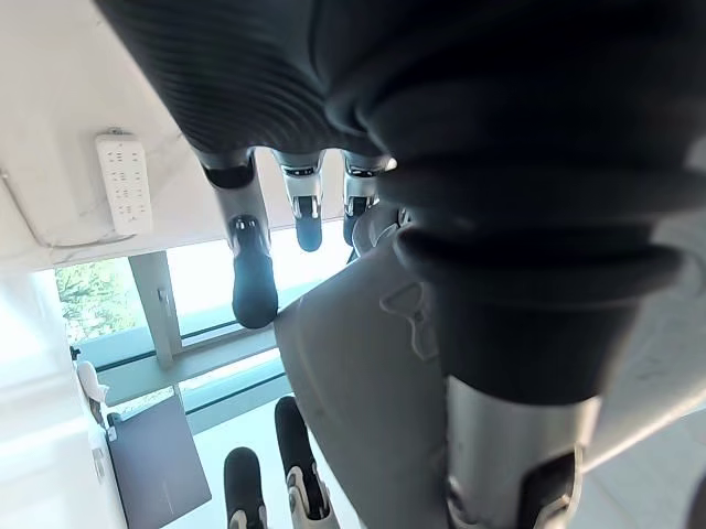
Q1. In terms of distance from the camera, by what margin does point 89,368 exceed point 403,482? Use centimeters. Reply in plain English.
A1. It's 76.9 cm deeper.

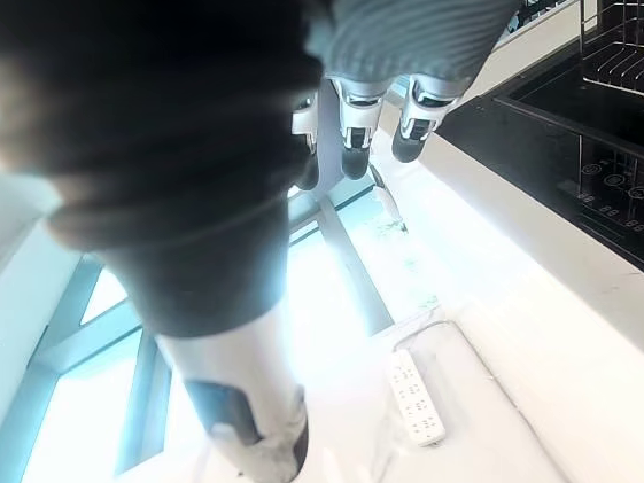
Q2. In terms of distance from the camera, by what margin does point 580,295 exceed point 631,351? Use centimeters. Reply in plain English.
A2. It's 2.9 cm deeper.

